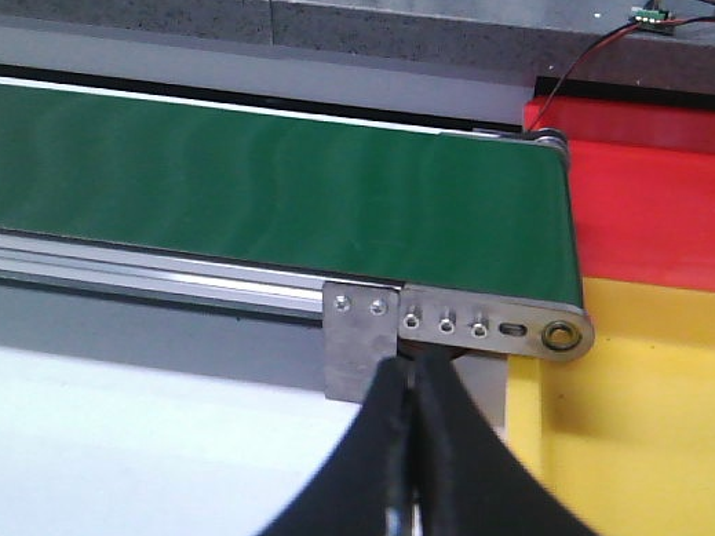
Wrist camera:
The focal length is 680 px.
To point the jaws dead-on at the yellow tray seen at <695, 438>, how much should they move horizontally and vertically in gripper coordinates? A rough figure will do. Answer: right 5 inches, down 5 inches
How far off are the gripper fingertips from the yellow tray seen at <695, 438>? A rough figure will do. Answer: approximately 10 inches
